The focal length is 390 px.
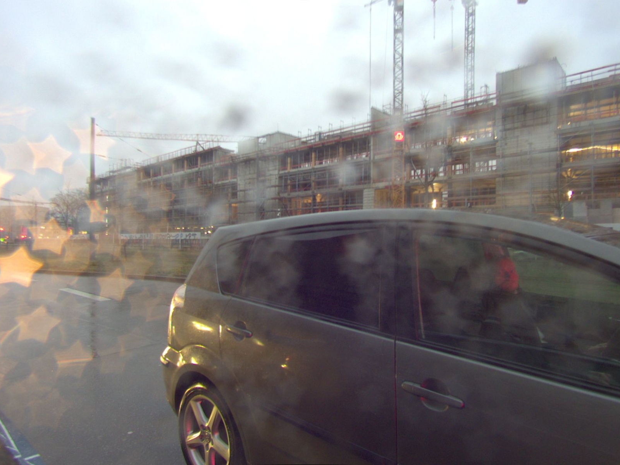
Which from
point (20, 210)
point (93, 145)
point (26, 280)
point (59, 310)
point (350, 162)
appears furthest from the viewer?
point (350, 162)

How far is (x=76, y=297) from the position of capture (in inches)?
367

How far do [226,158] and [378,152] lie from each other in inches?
1287

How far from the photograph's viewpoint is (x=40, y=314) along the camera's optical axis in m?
7.38

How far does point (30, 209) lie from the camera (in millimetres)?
36804

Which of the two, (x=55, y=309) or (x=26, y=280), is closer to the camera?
(x=55, y=309)

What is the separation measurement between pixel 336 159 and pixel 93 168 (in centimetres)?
4185

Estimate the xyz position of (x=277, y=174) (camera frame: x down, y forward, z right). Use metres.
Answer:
(-9.59, 65.85, -5.58)

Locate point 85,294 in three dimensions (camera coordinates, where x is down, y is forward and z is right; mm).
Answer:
(1541, 9895, -5783)

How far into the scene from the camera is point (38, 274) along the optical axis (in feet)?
50.5

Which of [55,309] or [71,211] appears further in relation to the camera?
[71,211]

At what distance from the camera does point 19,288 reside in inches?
442

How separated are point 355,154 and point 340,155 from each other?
8.55 m

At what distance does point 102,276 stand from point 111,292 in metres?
4.55

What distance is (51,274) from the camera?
1520 centimetres

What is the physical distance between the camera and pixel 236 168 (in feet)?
247

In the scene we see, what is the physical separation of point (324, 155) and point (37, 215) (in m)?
41.5

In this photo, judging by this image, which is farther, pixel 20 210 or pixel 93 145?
pixel 20 210

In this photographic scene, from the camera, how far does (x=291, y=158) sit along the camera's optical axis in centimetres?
6578

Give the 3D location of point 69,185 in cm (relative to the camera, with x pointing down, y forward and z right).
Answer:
(-358, 3020, -1890)

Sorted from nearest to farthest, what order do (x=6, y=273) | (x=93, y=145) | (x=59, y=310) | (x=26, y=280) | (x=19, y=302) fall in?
(x=59, y=310) → (x=19, y=302) → (x=26, y=280) → (x=6, y=273) → (x=93, y=145)

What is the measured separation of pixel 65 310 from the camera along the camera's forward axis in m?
7.80

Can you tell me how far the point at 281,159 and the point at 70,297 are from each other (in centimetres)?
5882
